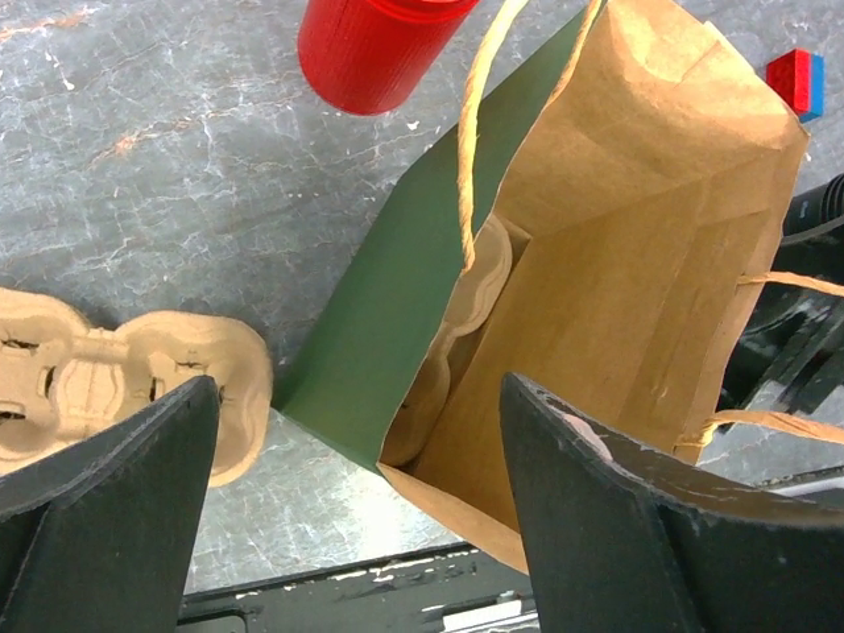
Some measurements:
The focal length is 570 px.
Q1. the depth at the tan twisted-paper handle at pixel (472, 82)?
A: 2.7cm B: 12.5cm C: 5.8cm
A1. B

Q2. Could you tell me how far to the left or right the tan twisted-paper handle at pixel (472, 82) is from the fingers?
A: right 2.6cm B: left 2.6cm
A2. A

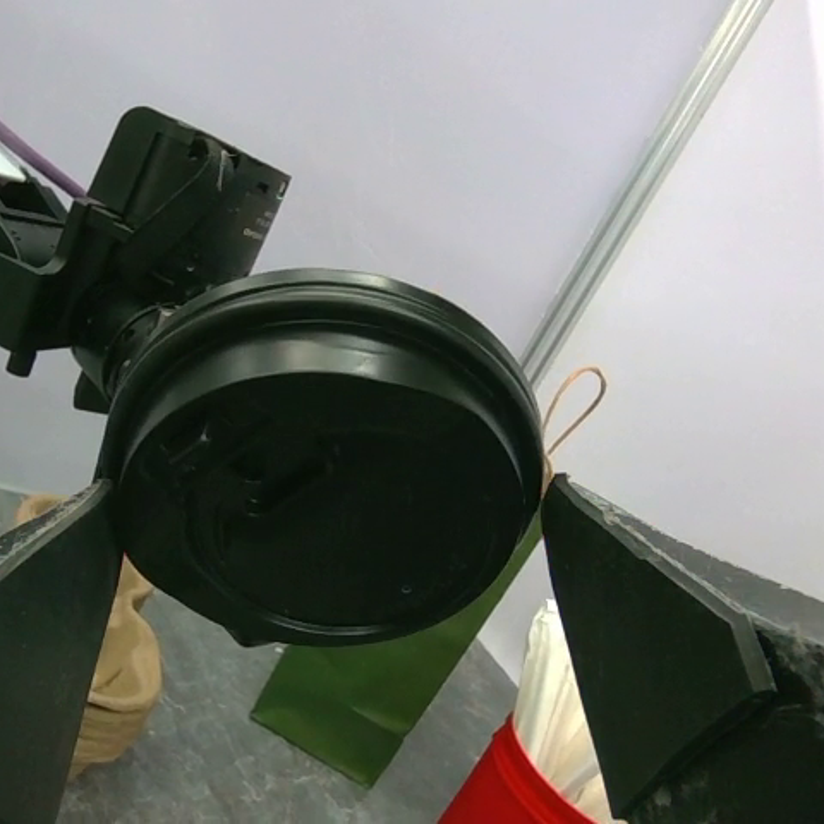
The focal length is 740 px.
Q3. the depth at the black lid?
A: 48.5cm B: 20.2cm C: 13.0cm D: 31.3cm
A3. C

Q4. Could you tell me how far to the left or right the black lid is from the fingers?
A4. left 0.2cm

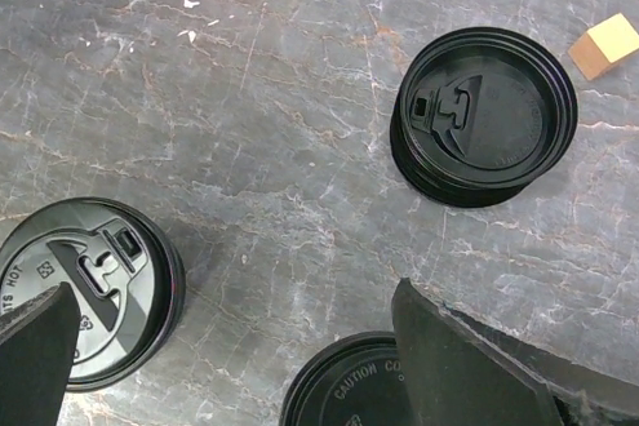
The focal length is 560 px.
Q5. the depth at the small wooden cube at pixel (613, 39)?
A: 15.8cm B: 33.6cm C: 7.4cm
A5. B

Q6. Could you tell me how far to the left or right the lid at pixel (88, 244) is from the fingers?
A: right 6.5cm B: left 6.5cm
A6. B

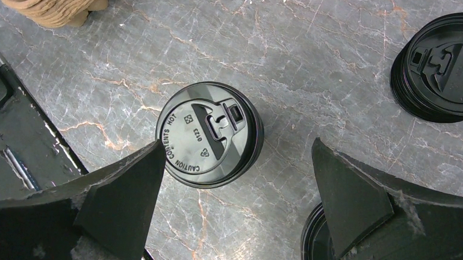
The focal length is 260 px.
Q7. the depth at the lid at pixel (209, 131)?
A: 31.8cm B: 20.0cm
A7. B

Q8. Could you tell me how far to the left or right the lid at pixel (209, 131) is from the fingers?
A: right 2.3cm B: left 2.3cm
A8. B

